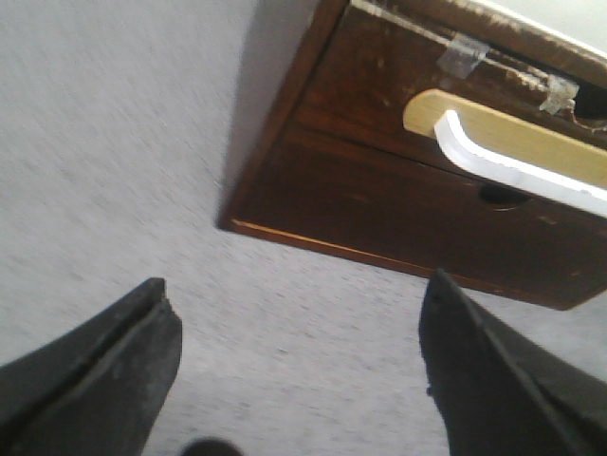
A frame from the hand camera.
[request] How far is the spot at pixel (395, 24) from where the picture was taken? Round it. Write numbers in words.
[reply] nine inches
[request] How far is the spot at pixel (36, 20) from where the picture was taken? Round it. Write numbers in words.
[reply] sixteen inches
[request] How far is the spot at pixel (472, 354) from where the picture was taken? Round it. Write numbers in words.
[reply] four inches
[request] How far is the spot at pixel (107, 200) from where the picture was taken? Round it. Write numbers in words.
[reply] thirteen inches
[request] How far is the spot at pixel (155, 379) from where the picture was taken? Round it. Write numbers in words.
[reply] four inches
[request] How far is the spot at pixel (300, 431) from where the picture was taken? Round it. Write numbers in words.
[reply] eleven inches
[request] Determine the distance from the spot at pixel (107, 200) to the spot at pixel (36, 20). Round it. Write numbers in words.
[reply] eight inches
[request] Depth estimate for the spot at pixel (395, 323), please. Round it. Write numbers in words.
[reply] fourteen inches
